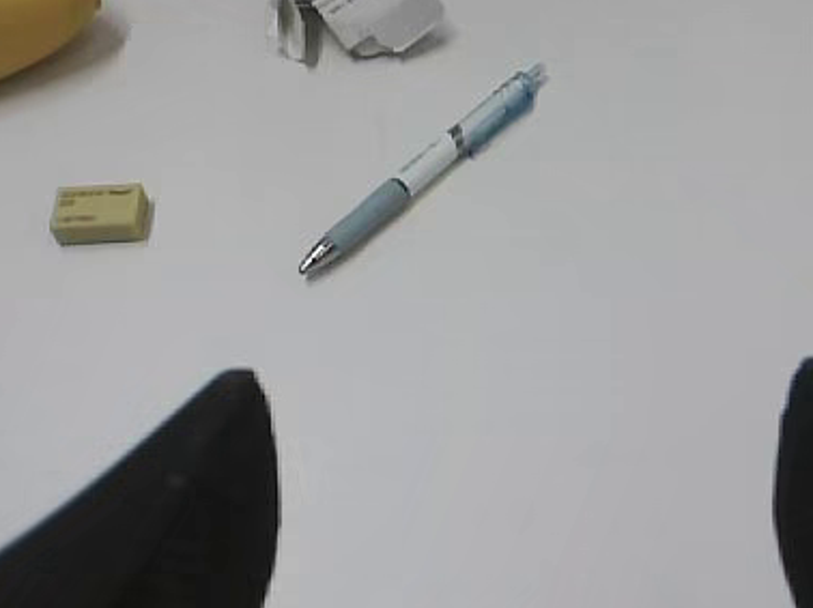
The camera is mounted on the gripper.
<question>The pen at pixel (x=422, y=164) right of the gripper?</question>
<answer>nope</answer>
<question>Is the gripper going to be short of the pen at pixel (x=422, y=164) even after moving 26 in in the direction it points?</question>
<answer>nope</answer>
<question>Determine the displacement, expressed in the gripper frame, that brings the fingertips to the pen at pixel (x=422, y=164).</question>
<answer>1.6 in to the left, 3.2 in down and 11.8 in forward</answer>
